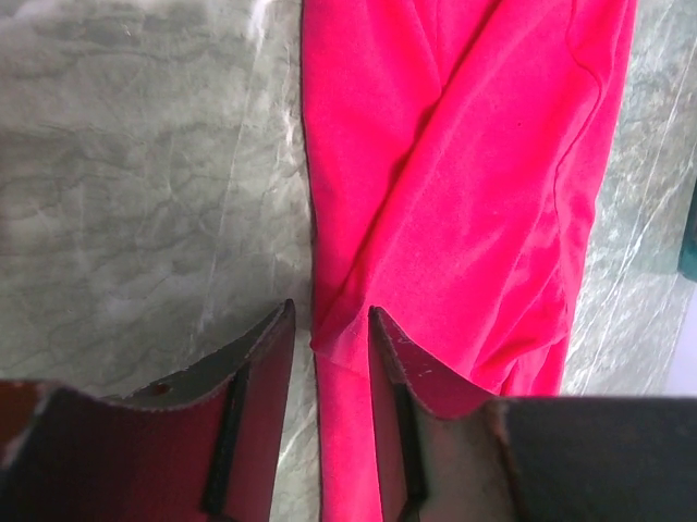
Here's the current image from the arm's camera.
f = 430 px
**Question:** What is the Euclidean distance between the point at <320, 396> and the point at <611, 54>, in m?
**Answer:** 0.215 m

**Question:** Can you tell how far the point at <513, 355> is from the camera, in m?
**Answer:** 0.228 m

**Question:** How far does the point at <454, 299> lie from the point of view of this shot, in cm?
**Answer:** 18.9 cm

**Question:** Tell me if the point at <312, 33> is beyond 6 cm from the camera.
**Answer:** yes

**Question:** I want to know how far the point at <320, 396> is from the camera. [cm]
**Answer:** 17.2 cm

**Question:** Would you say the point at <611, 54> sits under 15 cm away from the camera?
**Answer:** no

